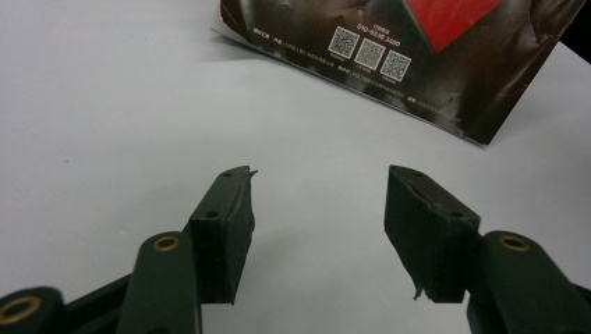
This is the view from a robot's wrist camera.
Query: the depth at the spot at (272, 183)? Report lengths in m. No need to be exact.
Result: Maybe 0.15 metres.
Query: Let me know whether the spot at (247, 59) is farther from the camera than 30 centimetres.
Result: no
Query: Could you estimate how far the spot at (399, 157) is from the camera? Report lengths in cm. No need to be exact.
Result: Somewhere near 19 centimetres.
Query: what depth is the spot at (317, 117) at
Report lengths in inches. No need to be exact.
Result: 7 inches, roughly.
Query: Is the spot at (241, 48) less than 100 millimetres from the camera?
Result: no
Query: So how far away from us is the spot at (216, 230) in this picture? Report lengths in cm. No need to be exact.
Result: It's about 6 centimetres away.
